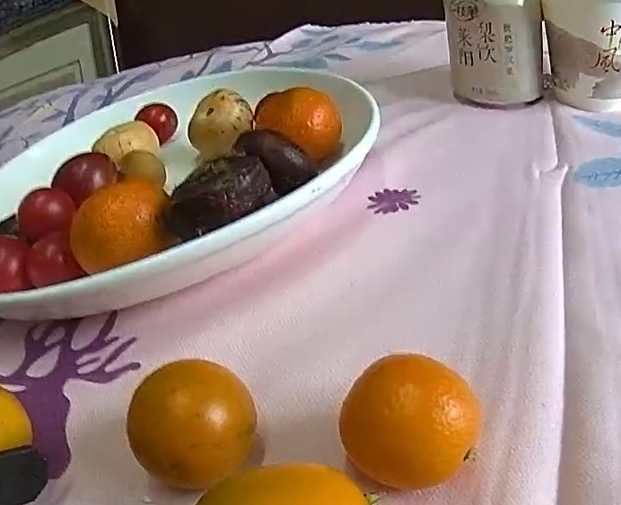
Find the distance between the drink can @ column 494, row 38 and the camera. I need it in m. approx. 0.322m
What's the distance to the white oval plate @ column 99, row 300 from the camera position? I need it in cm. approx. 19.8cm
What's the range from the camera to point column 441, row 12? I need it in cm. approx. 102.4cm
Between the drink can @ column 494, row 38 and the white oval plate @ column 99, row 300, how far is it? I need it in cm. approx. 27.9cm
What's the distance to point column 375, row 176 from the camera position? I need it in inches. approx. 11.3in
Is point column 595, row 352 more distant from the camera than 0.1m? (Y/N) Y
